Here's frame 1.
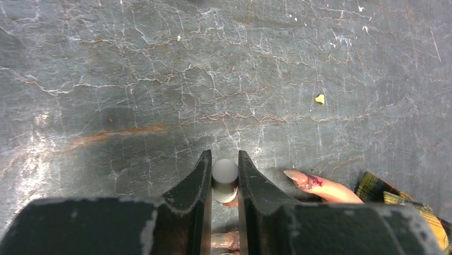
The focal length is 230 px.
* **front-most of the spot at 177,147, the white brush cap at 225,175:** the white brush cap at 225,175
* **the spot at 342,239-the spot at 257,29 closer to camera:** the spot at 342,239
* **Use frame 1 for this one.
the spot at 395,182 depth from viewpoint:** 12.5 in
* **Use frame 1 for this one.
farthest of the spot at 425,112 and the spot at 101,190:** the spot at 425,112
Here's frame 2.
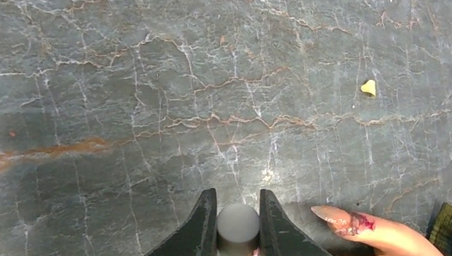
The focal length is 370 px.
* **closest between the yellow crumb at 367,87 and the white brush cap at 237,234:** the white brush cap
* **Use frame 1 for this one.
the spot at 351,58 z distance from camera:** 10.4 in
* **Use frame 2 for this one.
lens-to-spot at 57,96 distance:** 5.6 in
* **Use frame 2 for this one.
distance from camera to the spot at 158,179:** 6.3 in
